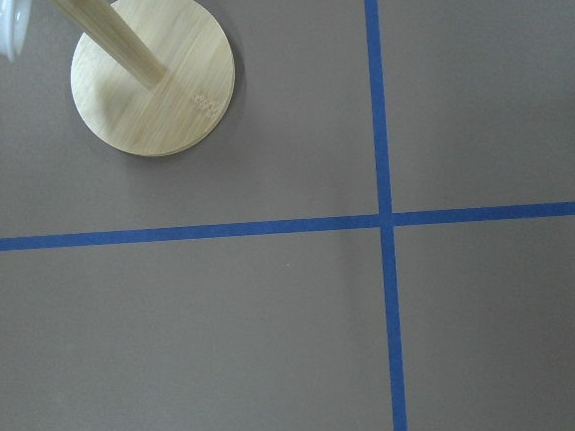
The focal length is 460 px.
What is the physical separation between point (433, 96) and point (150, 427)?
333 millimetres

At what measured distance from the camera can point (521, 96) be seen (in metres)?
0.35

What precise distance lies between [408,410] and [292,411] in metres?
0.09

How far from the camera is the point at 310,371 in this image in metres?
0.35

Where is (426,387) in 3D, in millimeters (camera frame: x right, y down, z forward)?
(103, 128, 341)

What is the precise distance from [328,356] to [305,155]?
154mm

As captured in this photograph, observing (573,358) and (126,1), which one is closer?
(573,358)

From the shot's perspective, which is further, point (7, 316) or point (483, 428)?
point (7, 316)

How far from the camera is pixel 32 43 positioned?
14.84 inches

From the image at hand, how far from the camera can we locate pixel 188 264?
0.36 m

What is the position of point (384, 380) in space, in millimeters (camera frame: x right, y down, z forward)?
(72, 124, 344)

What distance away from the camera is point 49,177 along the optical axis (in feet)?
1.21

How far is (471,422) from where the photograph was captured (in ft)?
1.11

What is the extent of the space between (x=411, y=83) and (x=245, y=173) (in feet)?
0.47

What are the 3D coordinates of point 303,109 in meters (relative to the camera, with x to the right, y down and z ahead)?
(0.012, -0.081, 0.358)

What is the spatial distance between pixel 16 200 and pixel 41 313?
0.09m

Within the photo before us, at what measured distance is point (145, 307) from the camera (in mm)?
359

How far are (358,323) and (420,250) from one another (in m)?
0.07

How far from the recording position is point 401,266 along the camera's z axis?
34.7 centimetres

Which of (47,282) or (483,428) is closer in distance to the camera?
(483,428)

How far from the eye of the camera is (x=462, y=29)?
1.155 feet
